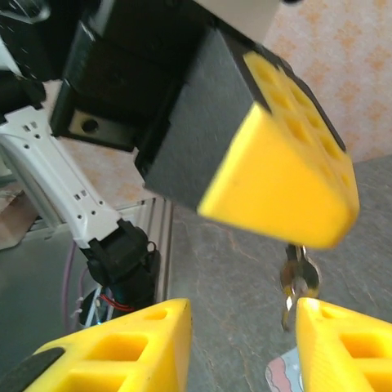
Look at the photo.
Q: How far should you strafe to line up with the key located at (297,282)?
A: right by 16 mm
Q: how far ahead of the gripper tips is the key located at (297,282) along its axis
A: 7 mm
